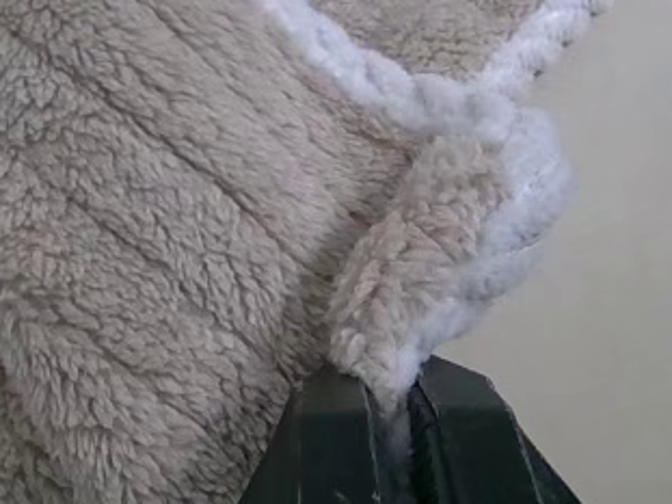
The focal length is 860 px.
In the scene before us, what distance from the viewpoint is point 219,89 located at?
0.331 ft

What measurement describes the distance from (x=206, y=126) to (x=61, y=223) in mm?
20

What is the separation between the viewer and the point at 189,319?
9.1 centimetres

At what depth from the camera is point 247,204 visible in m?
0.096

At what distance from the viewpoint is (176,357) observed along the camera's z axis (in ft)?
0.292

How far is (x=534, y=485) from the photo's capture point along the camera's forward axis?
69 millimetres

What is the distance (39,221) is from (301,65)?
0.122ft

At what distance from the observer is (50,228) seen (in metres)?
0.093

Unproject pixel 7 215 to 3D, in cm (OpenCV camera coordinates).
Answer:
(-3.6, -0.4, 9.3)

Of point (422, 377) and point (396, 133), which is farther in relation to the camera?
point (396, 133)

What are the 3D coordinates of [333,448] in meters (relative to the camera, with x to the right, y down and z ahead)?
(0.000, 0.017, 0.071)

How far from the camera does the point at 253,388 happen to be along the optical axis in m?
0.089

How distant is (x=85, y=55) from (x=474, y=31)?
5.8 cm

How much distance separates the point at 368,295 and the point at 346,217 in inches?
0.75

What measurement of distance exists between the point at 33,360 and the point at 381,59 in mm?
59

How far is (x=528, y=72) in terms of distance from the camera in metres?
0.131

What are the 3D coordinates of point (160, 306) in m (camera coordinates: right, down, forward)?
(-0.019, 0.006, 0.091)

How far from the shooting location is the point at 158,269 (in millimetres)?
92

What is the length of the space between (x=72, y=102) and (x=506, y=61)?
6.5 centimetres
